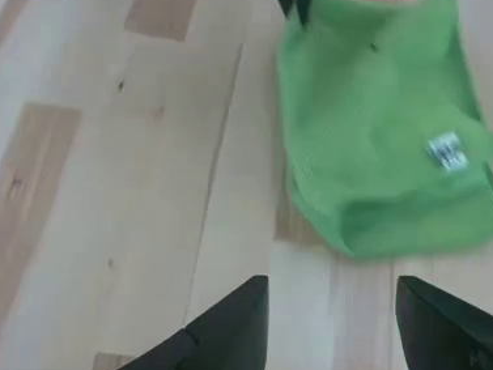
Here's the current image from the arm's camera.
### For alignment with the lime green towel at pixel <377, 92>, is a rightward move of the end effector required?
Yes

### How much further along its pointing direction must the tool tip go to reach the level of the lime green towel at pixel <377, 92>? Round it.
~8 in

